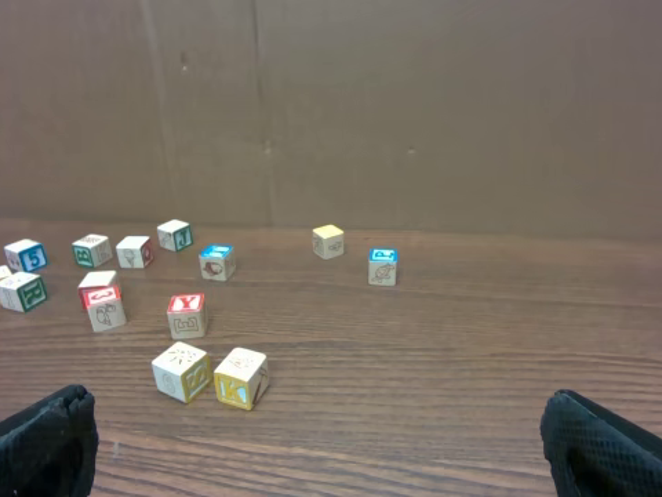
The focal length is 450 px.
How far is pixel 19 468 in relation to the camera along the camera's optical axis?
71 mm

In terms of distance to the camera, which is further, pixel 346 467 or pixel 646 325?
pixel 646 325

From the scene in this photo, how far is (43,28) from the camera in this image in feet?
1.888

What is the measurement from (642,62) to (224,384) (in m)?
0.560

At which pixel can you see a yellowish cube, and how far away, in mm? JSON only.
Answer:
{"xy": [239, 378], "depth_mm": 322}

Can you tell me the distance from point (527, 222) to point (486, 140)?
5.17 inches

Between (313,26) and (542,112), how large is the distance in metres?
0.294

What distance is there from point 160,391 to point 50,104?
1.612ft

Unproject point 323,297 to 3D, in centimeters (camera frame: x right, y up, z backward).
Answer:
(-0.8, -5.2, -47.6)

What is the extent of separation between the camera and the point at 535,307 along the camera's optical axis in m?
0.452

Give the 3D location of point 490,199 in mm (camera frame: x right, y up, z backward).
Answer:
(212, 65, -597)

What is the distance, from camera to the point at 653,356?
37.9cm

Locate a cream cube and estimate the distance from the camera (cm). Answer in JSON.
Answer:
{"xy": [181, 373], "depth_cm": 32.9}

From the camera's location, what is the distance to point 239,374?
324 millimetres

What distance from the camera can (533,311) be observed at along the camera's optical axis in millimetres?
444

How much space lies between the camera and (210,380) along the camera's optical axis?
14.11 inches

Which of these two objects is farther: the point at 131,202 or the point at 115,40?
the point at 131,202

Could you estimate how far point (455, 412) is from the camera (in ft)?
1.080

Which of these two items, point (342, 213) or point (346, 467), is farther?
point (342, 213)
